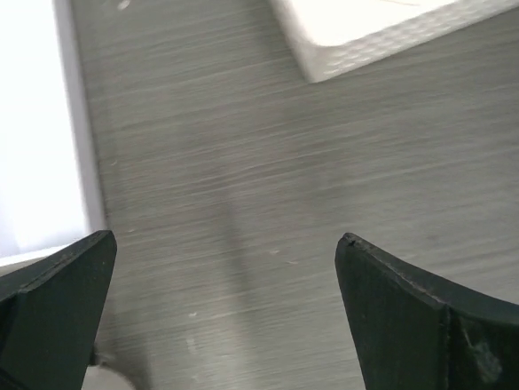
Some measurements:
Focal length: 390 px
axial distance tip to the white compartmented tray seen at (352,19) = 20.8 cm
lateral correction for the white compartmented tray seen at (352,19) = right
